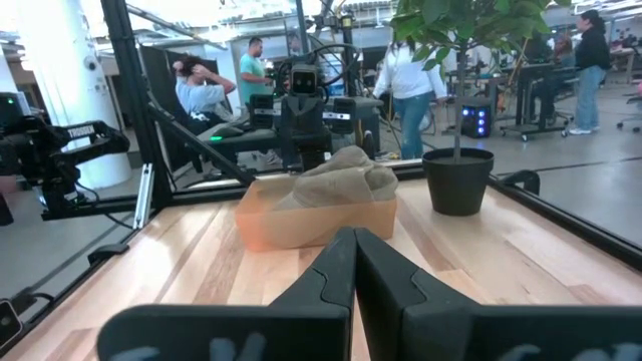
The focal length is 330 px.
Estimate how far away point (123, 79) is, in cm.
66.2
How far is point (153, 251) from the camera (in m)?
0.556
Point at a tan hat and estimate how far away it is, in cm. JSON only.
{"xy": [339, 174], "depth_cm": 48.2}
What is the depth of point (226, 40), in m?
4.272
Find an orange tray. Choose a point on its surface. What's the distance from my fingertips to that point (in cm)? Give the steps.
Where the fingertips would meet: at (353, 238), depth ~ 10.9 cm
Orange tray: at (300, 225), depth ~ 49.8 cm
Ahead = object depth - fingertip depth = 49.8 - 10.9 = 38.9 cm
Right of the fingertips ~ -4.4 cm
Down from the fingertips ~ 4.7 cm
Straight-line distance = sqrt(ahead**2 + right**2 + down**2) = sqrt(38.9**2 + (-4.4)**2 + 4.7**2) = 39.4 cm
